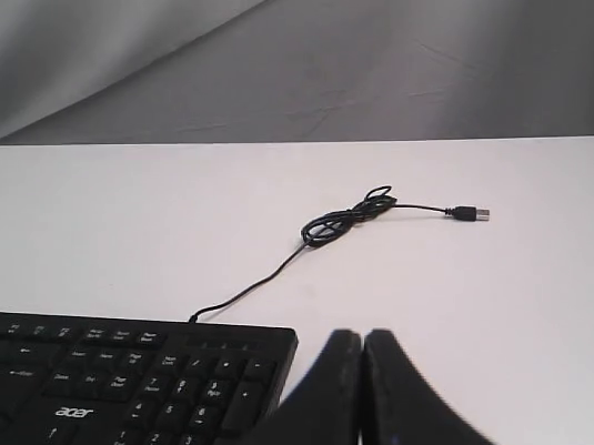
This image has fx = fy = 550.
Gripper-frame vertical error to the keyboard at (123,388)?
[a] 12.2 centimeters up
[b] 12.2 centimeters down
b
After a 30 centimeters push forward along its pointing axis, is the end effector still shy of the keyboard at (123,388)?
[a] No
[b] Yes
a
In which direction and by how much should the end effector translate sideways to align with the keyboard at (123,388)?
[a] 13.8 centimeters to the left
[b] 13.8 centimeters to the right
a
